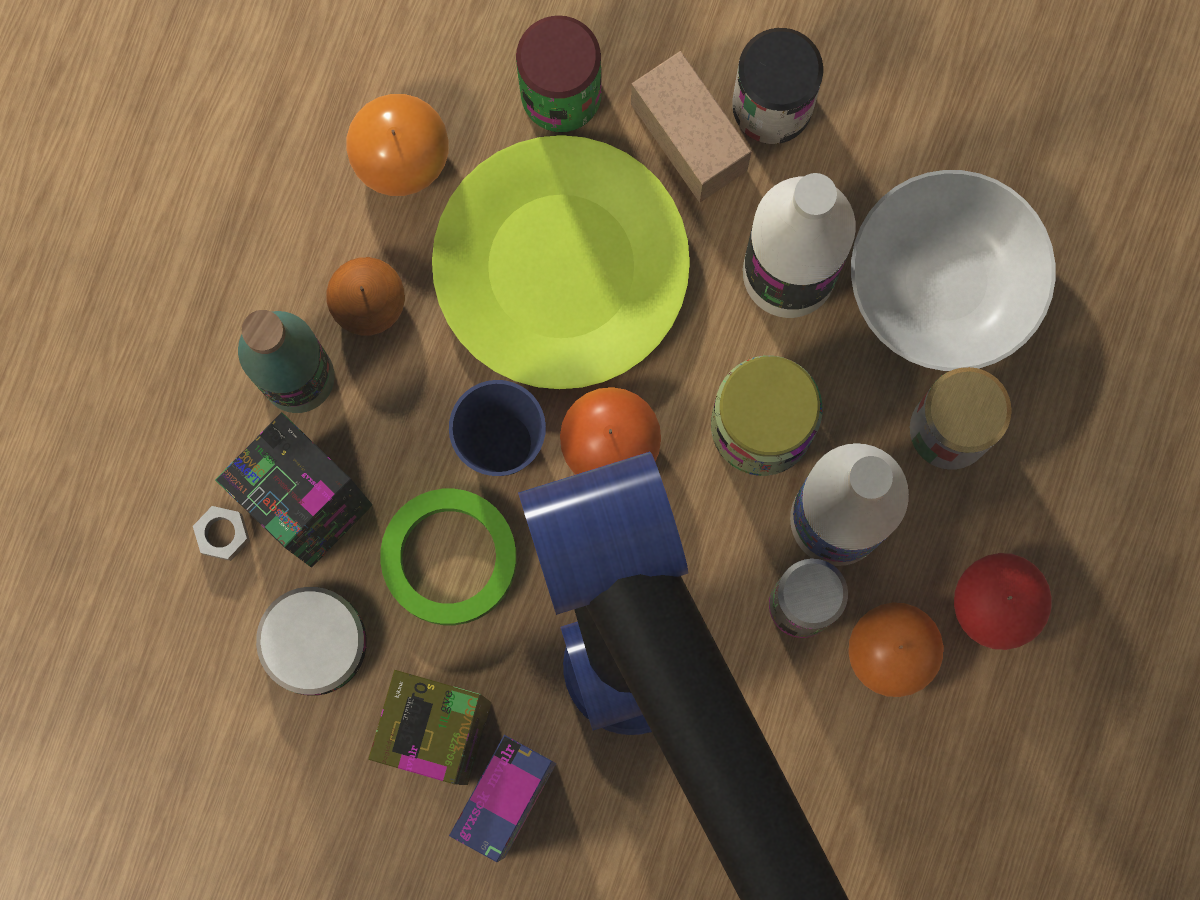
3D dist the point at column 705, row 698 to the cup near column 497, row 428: 0.53 m
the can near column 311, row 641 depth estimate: 2.23 m
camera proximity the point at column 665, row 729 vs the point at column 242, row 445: the point at column 665, row 729
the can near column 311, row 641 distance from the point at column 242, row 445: 0.17 m
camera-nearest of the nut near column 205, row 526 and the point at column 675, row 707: the point at column 675, row 707
